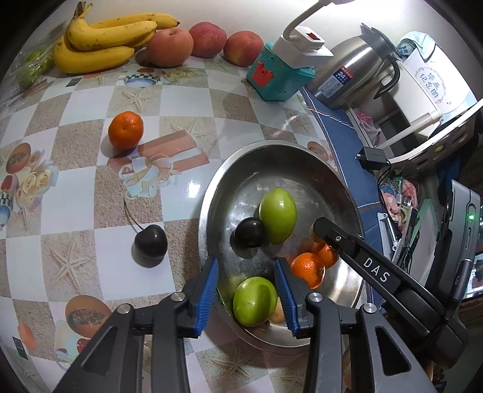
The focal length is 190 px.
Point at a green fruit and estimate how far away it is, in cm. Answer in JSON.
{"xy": [277, 212], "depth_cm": 17.0}
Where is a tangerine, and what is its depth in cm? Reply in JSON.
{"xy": [126, 128], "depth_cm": 12.9}
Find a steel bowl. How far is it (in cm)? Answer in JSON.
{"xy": [260, 167], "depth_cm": 20.3}
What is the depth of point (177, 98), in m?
0.192
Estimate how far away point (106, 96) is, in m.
0.147
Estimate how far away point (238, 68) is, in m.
0.274
